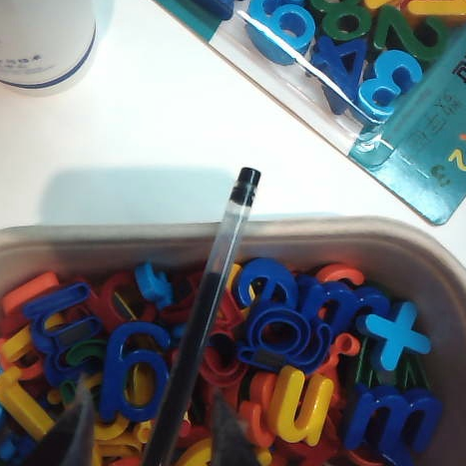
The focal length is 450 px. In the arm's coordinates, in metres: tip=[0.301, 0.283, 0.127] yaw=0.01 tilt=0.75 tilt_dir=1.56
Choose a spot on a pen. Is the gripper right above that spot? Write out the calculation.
Pen: pixel (202, 321)
Spot straight below the gripper: (162, 370)
Offset right in the picture ≈ 0.012 m
Offset up in the picture ≈ 0.017 m
Picture right, in the arm's axes = (cos(yaw), sin(yaw)) = (cos(0.01), sin(0.01)) = (1.000, 0.010)
Picture up, in the arm's axes = (-sin(yaw), cos(yaw)) = (-0.010, 1.000)
Move = offset right × picture right + offset up × picture up = 0.012 × (1.000, 0.010) + 0.017 × (-0.010, 1.000) = (0.012, 0.017) m
Goal = tip + move = (0.301, 0.283) + (0.012, 0.017) = (0.313, 0.300) m
Length of the move = √(0.012² + 0.017²) = 0.021 m
Lined up (within 0.02 m)? 0.021 ≥ 0.02, so no
